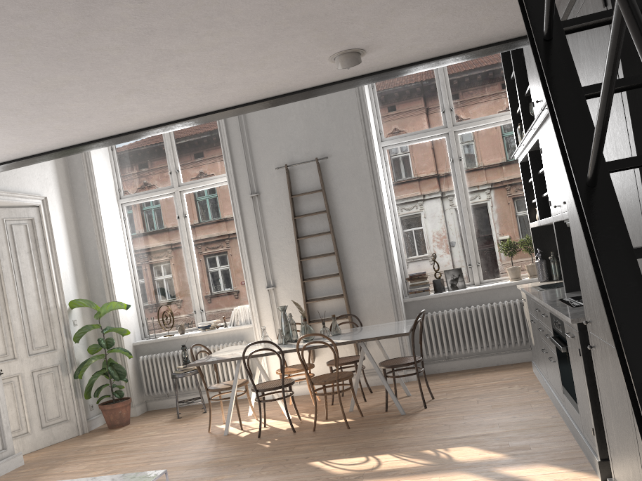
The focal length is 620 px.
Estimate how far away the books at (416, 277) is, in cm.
760.0
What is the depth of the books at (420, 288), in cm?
760.2
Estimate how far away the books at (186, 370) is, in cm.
772.5
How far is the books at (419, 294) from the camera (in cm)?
759.1
